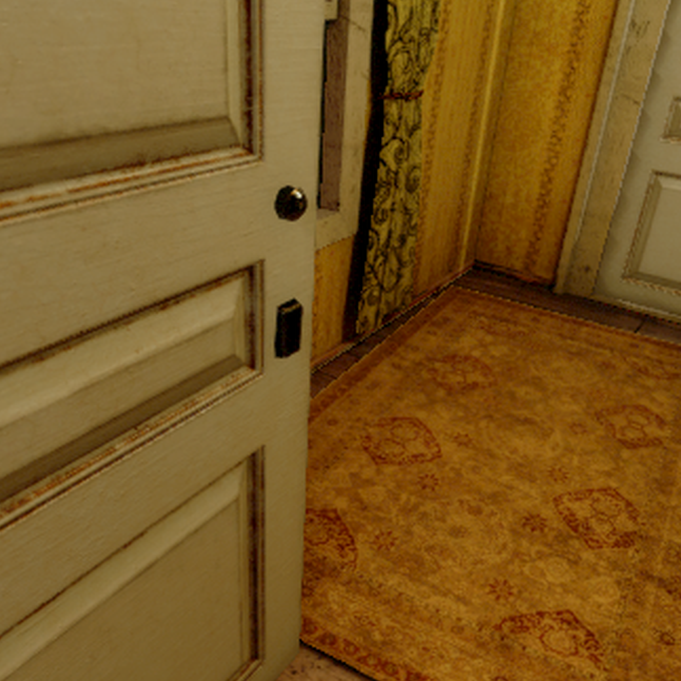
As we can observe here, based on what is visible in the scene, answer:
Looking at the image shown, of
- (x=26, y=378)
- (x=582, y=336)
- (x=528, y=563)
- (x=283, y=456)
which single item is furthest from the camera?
(x=582, y=336)

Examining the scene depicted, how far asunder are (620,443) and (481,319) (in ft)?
3.90

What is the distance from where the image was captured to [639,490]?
240 cm

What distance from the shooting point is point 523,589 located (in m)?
1.94

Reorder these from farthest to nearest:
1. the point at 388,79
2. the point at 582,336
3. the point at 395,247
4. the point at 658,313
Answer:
the point at 658,313, the point at 582,336, the point at 395,247, the point at 388,79

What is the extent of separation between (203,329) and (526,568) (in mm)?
1455

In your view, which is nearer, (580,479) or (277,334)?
(277,334)

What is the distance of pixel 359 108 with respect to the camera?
2730mm

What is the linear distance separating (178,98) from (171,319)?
0.98 ft

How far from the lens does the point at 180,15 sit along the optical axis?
831 millimetres

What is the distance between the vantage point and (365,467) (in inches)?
96.0

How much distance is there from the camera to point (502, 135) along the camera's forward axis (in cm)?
402

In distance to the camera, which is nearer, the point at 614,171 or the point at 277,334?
the point at 277,334

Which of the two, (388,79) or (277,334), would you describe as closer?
(277,334)

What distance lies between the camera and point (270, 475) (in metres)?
1.32

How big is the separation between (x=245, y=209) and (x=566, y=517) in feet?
5.63

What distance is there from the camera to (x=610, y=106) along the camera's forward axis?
364cm

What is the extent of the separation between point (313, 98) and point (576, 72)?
309 centimetres

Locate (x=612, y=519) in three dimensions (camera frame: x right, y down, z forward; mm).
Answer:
(932, 618, 2245)

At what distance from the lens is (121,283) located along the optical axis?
87 cm

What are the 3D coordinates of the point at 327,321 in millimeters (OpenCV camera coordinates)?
(-53, -76, 3052)

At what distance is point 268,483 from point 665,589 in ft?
4.54

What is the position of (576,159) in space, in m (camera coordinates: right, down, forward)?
(1.33, -1.01, 3.83)
